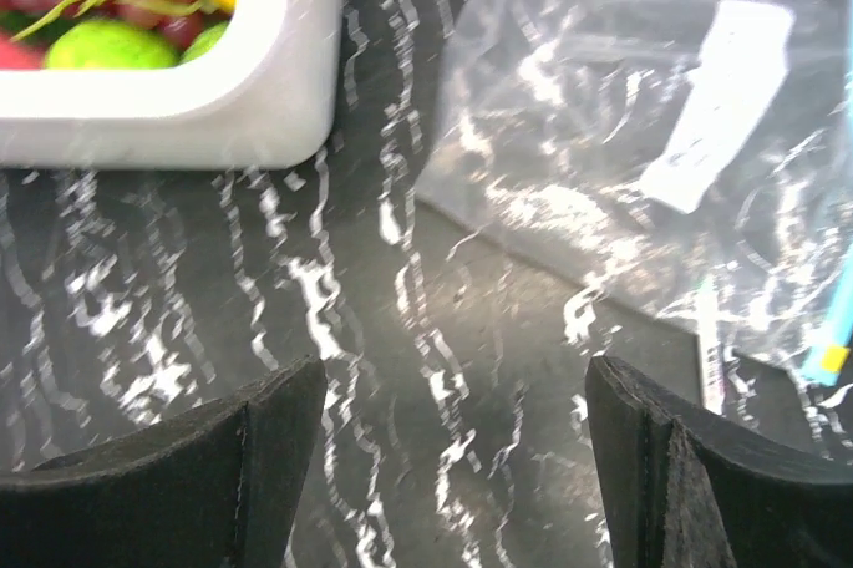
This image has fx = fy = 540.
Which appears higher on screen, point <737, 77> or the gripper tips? point <737, 77>
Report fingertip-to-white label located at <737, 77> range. 27.3 centimeters
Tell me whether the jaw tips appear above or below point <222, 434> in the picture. above
